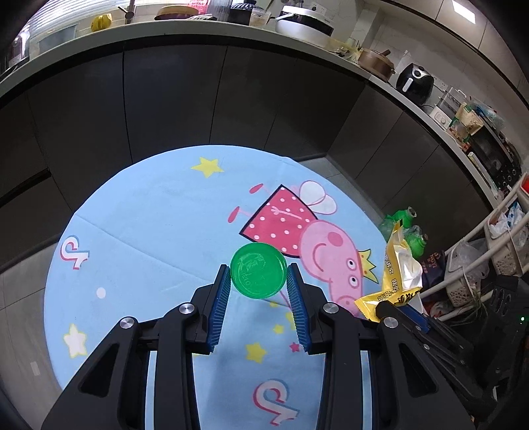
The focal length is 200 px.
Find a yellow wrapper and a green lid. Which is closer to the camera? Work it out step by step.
Yellow wrapper: at (403, 272), depth ≈ 16.0 cm
Green lid: at (258, 268), depth ≈ 11.6 cm
Depths: 11.6 < 16.0
Answer: green lid
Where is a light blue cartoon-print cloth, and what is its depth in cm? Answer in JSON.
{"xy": [153, 236], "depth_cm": 23.3}
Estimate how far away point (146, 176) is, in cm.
28.1
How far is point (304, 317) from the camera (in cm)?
7.3
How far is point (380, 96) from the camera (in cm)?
96.1
